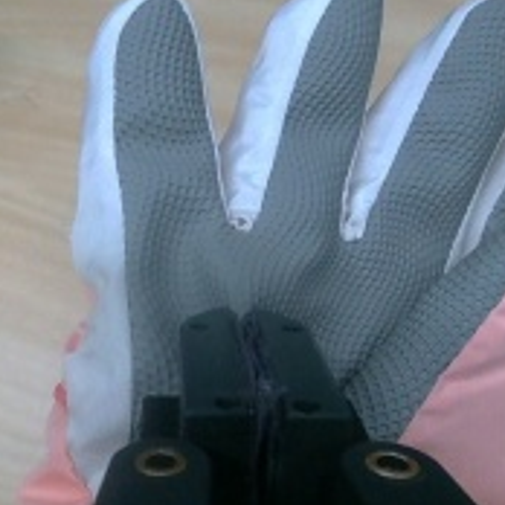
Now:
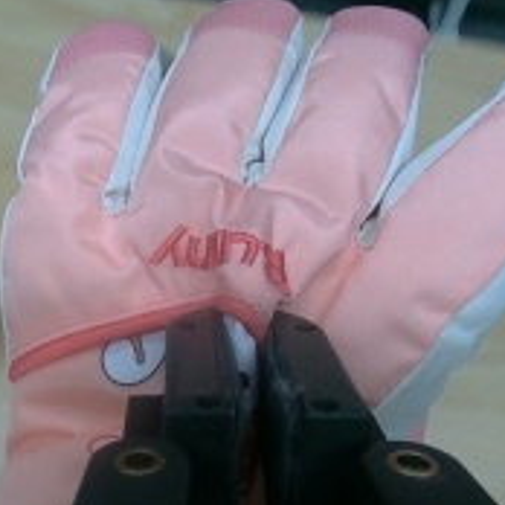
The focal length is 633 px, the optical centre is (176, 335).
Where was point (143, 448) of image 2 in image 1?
on the gripper
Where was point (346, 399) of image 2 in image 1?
on the gripper
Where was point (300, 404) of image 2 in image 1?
on the gripper
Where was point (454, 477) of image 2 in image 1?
on the gripper
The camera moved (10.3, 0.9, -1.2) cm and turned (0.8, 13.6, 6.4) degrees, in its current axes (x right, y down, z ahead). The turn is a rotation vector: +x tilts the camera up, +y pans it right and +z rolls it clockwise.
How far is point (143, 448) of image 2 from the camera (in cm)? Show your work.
Match in image 1: it moves with the camera, so can't triangulate
Depth by eye ≈ 7.4 cm
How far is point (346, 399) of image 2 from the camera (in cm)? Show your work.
Match in image 1: it moves with the camera, so can't triangulate
Depth by eye ≈ 8.0 cm
